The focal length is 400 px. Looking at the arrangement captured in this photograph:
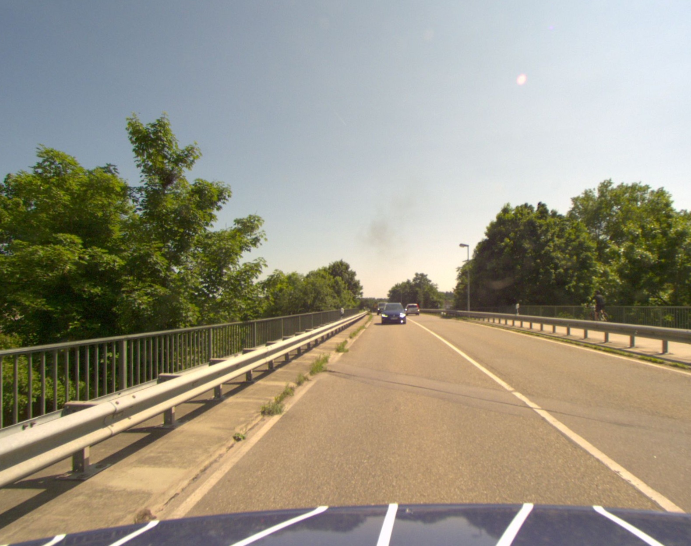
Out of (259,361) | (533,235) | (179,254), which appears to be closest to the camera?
(259,361)

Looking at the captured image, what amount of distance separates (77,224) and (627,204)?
51.9m

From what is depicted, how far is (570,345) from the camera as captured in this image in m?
11.8

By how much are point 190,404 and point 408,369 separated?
18.4ft

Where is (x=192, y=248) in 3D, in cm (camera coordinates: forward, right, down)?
(1196, -420, -66)

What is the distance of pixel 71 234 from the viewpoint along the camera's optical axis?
953 cm

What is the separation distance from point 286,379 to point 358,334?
469 inches

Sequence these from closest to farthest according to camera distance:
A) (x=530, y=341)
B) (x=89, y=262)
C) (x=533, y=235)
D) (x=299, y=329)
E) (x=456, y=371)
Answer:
(x=456, y=371) < (x=89, y=262) < (x=530, y=341) < (x=299, y=329) < (x=533, y=235)

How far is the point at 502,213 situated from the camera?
128 ft

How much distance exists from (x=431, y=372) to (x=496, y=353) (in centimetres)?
354

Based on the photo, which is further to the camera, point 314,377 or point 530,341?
point 530,341

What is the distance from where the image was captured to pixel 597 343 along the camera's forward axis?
11479mm

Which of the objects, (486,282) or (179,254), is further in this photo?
(486,282)

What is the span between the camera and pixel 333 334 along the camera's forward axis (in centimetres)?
1799

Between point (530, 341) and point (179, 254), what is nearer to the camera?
point (179, 254)

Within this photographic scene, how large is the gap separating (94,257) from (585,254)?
3799 cm

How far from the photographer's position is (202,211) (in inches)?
435

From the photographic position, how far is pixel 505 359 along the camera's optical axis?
9780mm

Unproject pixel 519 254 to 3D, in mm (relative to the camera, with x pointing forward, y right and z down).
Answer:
(40034, 18362, -1972)

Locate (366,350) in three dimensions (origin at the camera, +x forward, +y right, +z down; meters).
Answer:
(13.29, 0.76, 2.65)

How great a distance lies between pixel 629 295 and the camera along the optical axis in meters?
19.1

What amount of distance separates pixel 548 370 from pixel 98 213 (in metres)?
11.0

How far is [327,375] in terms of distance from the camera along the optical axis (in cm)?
901
